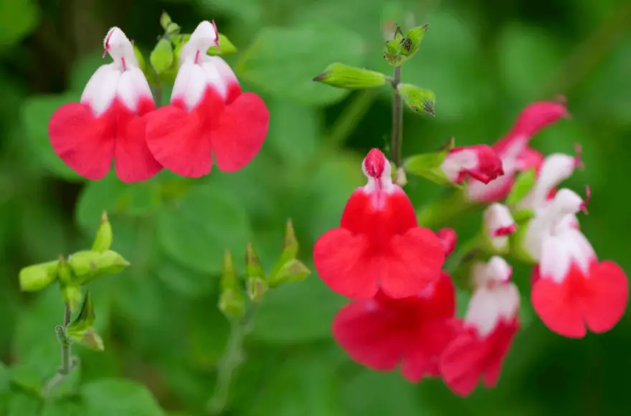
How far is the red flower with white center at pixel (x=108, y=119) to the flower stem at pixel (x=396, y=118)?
Around 4.8 centimetres, point to point.
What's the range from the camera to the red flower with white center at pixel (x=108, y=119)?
The red flower with white center at pixel (x=108, y=119) sits about 19.9 centimetres away.
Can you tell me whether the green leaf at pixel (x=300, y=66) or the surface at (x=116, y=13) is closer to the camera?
Pretty sure it's the green leaf at pixel (x=300, y=66).
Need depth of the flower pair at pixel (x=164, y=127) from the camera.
The camera is 19.4 centimetres from the flower pair at pixel (x=164, y=127).
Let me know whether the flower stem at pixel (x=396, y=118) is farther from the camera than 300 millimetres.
no
